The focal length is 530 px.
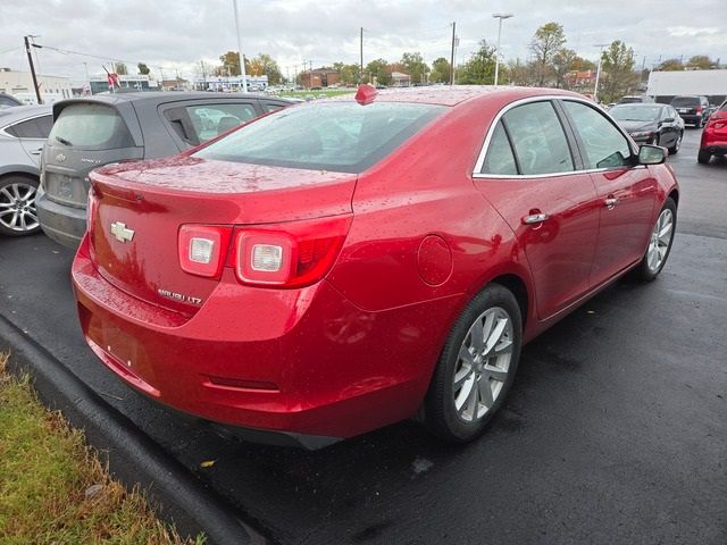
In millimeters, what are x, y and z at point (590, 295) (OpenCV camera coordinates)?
(1468, 151, 3465)

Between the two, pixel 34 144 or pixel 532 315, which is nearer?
pixel 532 315

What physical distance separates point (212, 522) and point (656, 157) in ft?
12.0

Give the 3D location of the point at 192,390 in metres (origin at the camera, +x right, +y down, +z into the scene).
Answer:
(-0.60, 0.41, 1.88)

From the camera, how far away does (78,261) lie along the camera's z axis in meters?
2.60

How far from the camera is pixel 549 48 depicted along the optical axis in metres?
52.0

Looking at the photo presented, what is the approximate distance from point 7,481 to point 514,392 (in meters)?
2.45

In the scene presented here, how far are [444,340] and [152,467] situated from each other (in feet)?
4.63

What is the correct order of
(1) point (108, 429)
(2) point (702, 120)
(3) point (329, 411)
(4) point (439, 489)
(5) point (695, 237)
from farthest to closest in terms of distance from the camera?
(2) point (702, 120) → (5) point (695, 237) → (1) point (108, 429) → (4) point (439, 489) → (3) point (329, 411)

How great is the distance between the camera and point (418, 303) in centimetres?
200

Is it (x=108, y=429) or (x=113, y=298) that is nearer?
(x=113, y=298)

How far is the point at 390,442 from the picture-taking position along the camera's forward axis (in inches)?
100

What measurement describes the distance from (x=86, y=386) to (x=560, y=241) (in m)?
2.77

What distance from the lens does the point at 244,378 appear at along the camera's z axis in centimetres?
178

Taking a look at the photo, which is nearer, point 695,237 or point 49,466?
point 49,466

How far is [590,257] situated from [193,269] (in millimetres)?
2416

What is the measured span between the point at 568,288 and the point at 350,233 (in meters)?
1.80

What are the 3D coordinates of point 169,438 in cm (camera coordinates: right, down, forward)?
(-94, 81, 260)

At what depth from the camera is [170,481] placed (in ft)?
7.47

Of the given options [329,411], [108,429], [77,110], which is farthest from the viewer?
[77,110]

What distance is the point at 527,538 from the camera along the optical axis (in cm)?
198

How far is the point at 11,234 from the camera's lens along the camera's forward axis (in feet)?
21.1

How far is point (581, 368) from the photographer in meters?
3.23
